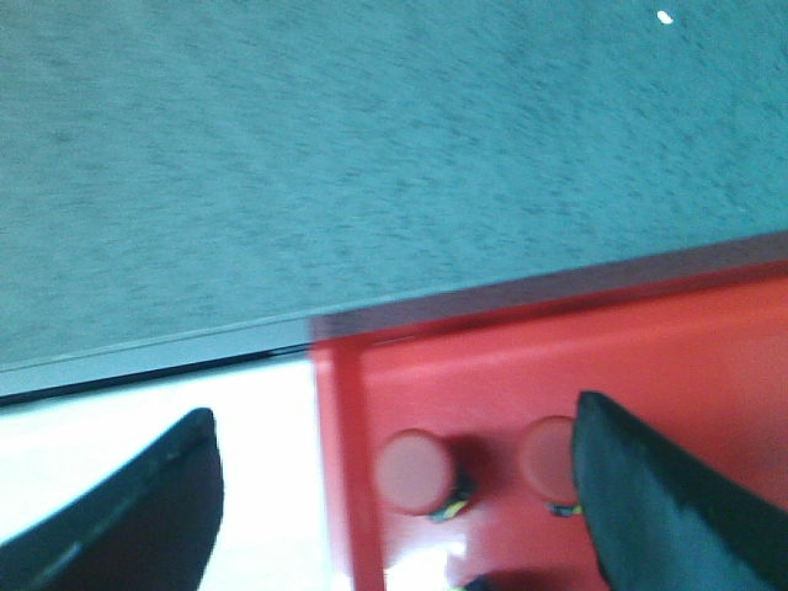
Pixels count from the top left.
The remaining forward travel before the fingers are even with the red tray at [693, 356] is 20 cm.
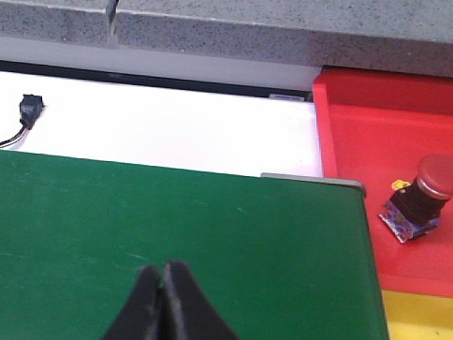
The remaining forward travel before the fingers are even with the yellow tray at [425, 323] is 19 cm.
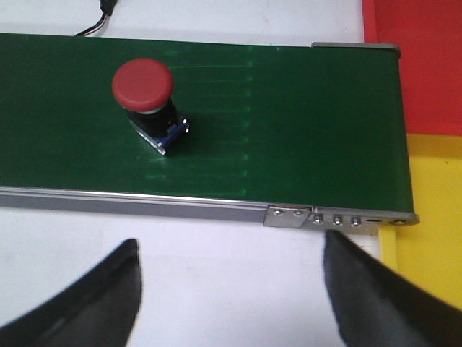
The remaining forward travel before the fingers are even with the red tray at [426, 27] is 34 cm.
